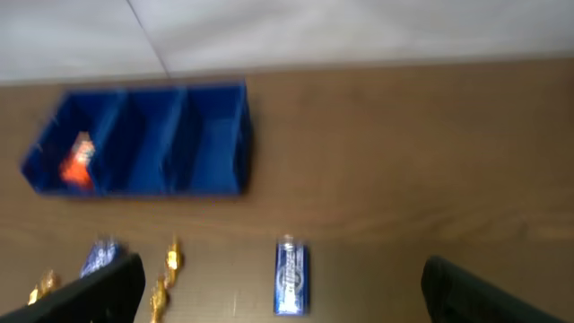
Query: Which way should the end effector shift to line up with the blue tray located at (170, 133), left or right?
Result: left
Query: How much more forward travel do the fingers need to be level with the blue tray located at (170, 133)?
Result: 29.3 cm
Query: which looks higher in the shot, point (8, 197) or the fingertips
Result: point (8, 197)
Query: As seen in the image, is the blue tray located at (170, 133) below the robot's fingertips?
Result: no
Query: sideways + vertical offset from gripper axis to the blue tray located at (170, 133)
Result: left by 16.1 cm / down by 7.7 cm
